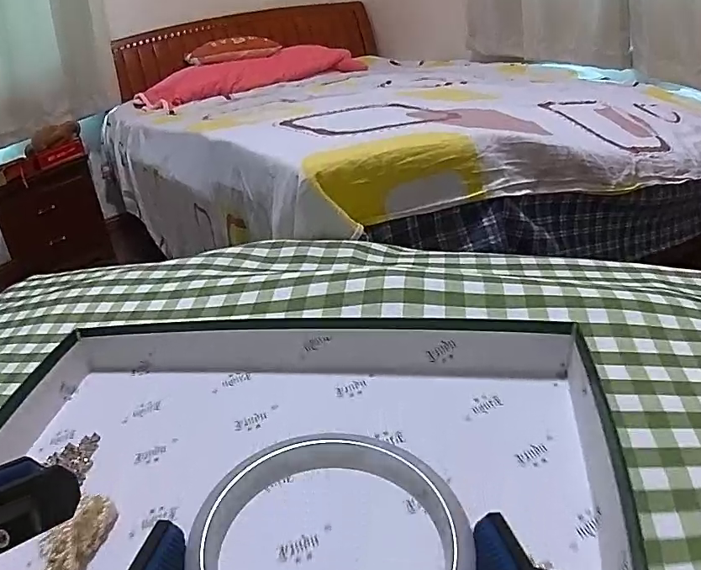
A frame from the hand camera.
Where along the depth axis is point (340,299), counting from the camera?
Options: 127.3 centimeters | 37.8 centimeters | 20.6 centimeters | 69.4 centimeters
37.8 centimeters
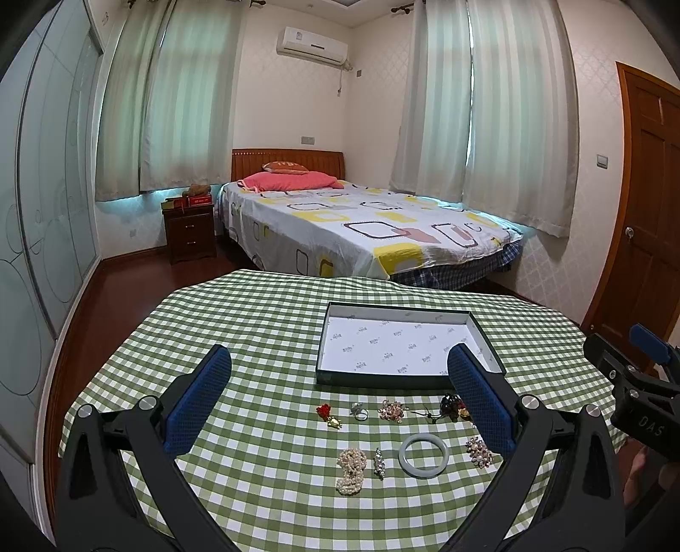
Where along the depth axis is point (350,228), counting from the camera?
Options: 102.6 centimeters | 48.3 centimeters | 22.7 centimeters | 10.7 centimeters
102.6 centimeters
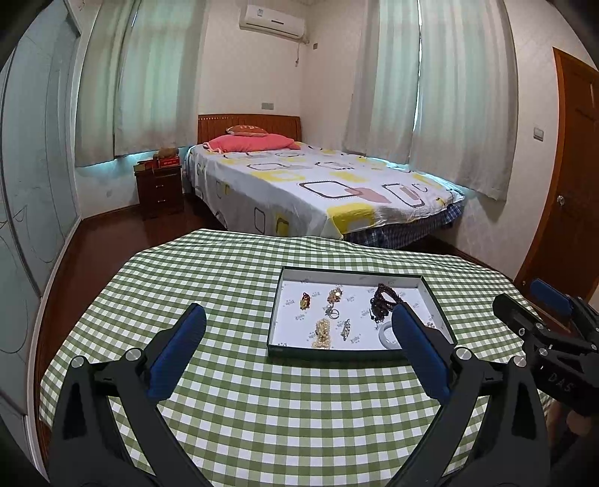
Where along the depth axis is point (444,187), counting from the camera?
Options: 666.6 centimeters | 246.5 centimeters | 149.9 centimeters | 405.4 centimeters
149.9 centimeters
